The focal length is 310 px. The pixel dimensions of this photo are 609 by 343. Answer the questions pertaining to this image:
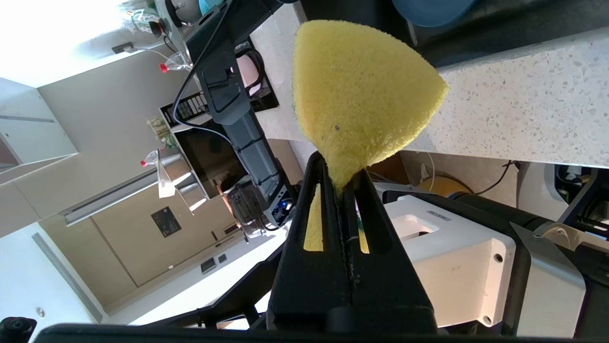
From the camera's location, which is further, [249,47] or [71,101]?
[71,101]

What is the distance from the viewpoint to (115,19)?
47.06 inches

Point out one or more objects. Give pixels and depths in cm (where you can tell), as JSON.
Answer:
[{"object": "yellow sponge", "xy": [362, 90]}, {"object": "speckled counter", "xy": [514, 115], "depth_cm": 27.8}]

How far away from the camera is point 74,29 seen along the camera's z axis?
1.144 metres

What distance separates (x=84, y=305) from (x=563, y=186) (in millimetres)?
4388

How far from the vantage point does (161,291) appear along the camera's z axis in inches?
152.43

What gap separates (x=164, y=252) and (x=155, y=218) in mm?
523

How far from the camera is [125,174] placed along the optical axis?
1.831 meters

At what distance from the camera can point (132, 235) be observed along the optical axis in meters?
3.862

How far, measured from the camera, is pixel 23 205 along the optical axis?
165.9cm

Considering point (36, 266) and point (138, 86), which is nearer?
point (138, 86)

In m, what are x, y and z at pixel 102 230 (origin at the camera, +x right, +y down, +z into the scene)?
(-2.488, 0.699, 3.711)

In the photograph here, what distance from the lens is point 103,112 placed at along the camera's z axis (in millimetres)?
1693

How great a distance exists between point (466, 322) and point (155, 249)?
428.9 cm

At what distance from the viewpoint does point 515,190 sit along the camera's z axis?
107.1 cm

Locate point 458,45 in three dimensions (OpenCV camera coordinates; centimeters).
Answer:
(24.9, -20.8, 49.1)

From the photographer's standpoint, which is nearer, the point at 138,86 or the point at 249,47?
the point at 249,47

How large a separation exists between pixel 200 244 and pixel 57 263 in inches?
61.48
